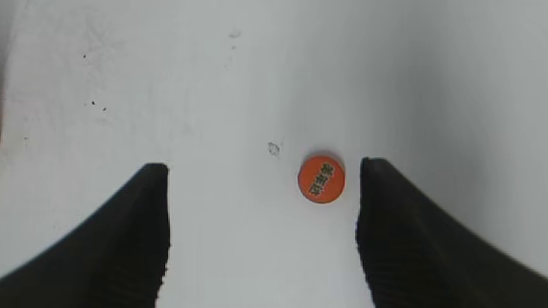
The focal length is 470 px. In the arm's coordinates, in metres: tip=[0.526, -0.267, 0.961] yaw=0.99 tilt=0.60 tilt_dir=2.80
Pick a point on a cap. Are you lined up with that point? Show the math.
Cap: pixel (321, 177)
Spot straight below the gripper: (302, 182)
Gap right in the image ≈ 0.011 m
Gap up in the image ≈ 0.003 m
Image right, in the arm's axes = (cos(yaw), sin(yaw)) = (cos(0.99), sin(0.99)) = (0.549, 0.836)
Image up, in the arm's axes = (-sin(yaw), cos(yaw)) = (-0.836, 0.549)
Move = gap right · image right + gap up · image up = 0.011 · (0.549, 0.836) + 0.003 · (-0.836, 0.549) = (0.004, 0.011) m
New position = tip + move = (0.526, -0.267) + (0.004, 0.011) = (0.530, -0.256) m
Distance to move = √(0.004² + 0.011²) = 0.012 m
Lined up (within 0.02 m)? 0.012 < 0.02, so yes
